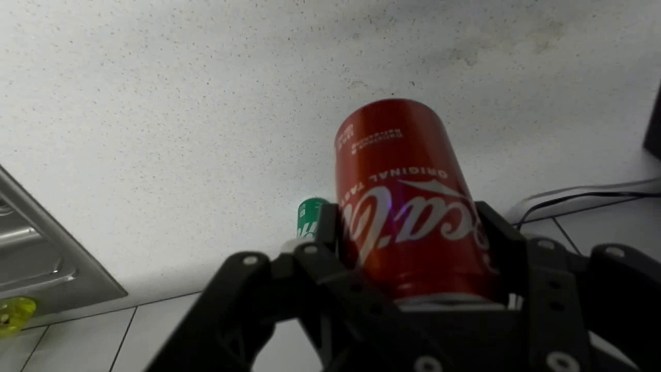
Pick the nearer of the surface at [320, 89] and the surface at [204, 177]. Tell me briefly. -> the surface at [320, 89]
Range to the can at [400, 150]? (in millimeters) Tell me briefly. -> About 151 millimetres.
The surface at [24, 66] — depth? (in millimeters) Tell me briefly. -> That's 458 millimetres.
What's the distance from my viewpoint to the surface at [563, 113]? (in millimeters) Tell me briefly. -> I'd say 540 millimetres.
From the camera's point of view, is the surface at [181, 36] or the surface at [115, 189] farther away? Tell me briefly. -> The surface at [115, 189].
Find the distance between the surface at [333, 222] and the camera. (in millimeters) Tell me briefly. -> Depth: 150 millimetres.
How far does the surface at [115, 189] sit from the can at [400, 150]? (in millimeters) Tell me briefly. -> Looks like 561 millimetres.
